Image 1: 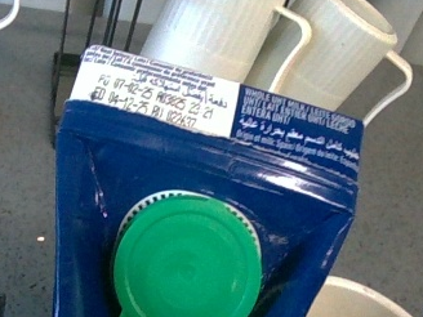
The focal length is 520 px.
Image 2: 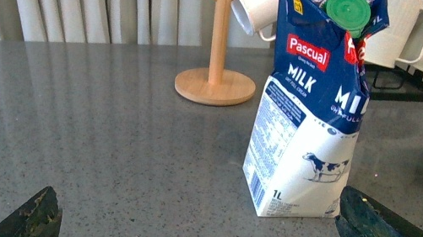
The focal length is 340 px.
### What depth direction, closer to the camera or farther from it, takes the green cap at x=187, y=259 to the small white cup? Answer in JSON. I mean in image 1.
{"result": "farther"}

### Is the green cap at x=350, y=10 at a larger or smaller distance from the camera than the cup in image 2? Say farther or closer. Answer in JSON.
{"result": "closer"}

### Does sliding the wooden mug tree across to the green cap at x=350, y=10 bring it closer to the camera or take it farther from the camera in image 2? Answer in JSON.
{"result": "closer"}

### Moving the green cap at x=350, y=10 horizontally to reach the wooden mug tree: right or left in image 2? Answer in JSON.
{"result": "left"}

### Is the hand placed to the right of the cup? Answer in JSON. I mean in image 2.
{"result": false}

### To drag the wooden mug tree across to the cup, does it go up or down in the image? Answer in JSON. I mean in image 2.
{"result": "up"}

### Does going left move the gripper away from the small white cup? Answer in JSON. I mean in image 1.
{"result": true}

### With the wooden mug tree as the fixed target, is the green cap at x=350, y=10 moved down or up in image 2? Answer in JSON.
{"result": "down"}

